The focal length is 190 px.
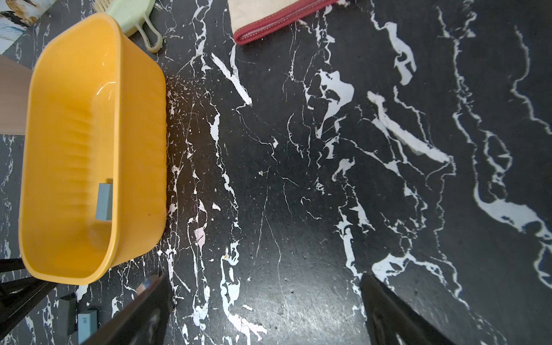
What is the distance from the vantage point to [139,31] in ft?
0.859

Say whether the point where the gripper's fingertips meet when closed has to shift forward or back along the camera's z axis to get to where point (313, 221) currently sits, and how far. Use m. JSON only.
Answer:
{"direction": "forward", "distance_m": 0.072}

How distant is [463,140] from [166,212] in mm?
278

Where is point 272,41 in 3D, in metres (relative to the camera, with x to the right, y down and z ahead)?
(0.004, -0.125, 0.195)

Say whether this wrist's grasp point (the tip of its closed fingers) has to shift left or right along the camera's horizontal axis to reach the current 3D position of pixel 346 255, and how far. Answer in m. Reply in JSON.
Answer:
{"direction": "right", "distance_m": 0.063}

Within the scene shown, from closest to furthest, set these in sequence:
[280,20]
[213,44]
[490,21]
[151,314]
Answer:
[151,314], [490,21], [280,20], [213,44]

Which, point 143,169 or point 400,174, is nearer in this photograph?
point 400,174

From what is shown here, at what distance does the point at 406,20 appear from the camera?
15.4 centimetres

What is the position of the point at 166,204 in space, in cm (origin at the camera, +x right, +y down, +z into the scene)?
(-11.8, 3.3, 22.7)

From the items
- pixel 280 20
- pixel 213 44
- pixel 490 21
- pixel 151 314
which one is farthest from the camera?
pixel 213 44

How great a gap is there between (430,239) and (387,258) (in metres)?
0.031

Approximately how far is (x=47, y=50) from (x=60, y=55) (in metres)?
0.011

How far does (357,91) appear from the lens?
0.535ft

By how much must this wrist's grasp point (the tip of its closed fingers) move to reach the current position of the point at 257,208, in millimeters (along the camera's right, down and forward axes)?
(-11, -20, 92)

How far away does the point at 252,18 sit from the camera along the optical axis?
0.629 feet

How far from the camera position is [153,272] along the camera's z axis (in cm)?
22.9

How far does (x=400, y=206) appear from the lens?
146 millimetres

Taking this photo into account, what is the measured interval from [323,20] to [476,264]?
213 millimetres

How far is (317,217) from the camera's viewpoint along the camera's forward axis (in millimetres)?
166

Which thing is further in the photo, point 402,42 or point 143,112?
point 143,112

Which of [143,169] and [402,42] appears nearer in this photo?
[402,42]

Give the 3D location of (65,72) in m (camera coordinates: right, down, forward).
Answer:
(-0.255, -0.120, 0.244)

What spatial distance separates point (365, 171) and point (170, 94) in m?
0.235

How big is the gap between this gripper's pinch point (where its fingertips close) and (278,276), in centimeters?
8.8

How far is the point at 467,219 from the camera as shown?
0.131 m

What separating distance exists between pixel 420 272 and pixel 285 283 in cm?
10.3

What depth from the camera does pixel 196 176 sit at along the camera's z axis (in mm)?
215
